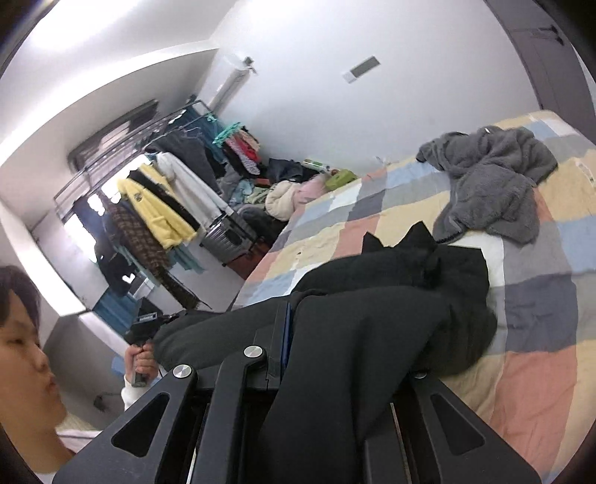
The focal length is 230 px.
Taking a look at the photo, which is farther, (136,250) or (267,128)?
(267,128)

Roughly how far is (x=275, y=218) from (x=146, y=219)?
132.5cm

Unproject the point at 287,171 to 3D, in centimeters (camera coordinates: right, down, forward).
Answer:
(-8.5, -79.0, 222.2)

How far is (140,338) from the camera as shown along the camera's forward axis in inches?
15.96

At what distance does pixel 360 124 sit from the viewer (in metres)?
1.750

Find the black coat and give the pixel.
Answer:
(391, 298)

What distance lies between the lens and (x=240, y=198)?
2.355m

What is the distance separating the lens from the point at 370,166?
200.7cm

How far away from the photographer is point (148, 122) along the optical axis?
1606 mm

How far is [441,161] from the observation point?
0.648m

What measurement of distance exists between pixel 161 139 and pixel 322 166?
5.070 ft

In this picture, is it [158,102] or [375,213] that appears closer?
[375,213]

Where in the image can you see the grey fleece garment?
[492,186]

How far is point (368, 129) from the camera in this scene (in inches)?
68.75

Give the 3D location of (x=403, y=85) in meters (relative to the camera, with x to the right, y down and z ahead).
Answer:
(0.859, -1.299, 1.323)

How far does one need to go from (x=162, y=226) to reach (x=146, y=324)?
1.081m

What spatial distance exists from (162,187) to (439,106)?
85.82 inches

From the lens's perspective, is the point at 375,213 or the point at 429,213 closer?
the point at 429,213

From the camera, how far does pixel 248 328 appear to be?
156 millimetres
